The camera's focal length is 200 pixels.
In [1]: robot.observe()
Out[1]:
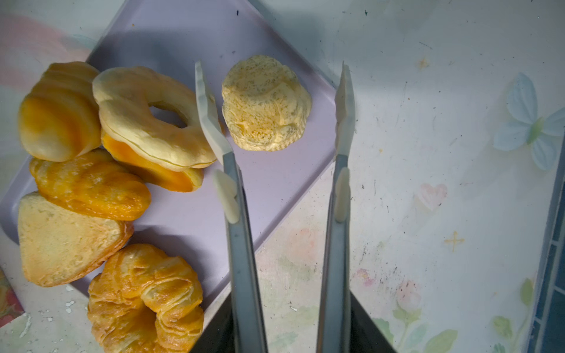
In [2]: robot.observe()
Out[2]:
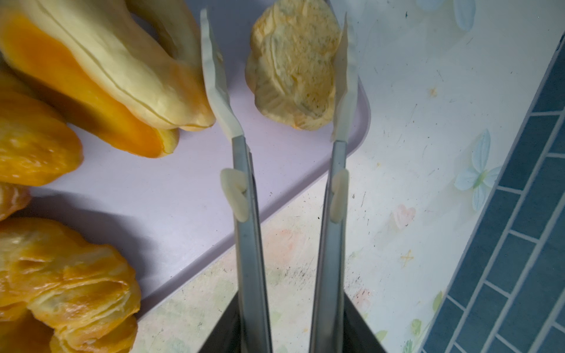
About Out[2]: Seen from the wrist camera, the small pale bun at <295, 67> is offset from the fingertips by 7 mm to the right.
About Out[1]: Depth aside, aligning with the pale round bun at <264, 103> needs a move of 18 mm to the left and 67 mm up.
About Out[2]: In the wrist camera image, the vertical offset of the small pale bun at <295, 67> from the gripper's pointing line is 93 mm up.
